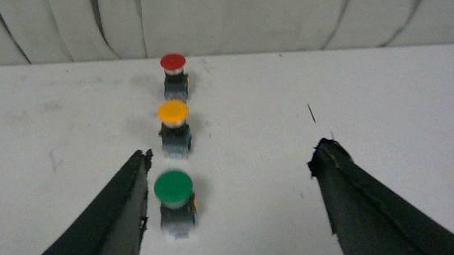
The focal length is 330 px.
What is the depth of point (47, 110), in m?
0.525
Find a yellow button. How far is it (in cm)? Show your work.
Pixel: (172, 112)
Edges: (158, 112), (188, 112)
Apparent size = 188 − 158 = 30 px
True size ≈ 3.7 cm
Distance = focal length × true size ÷ apparent size = 330 × 3.7 ÷ 30 = 40.7 cm
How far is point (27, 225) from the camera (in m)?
0.373
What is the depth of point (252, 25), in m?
0.565
